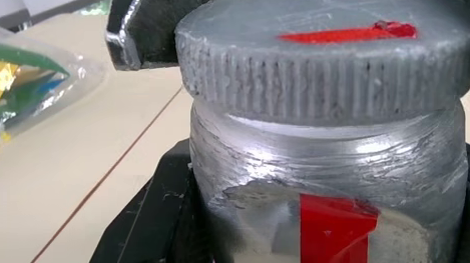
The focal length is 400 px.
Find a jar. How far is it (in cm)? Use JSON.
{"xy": [329, 211], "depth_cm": 5.9}
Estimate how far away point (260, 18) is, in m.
0.061
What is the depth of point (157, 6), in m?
0.060
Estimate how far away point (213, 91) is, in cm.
5.6
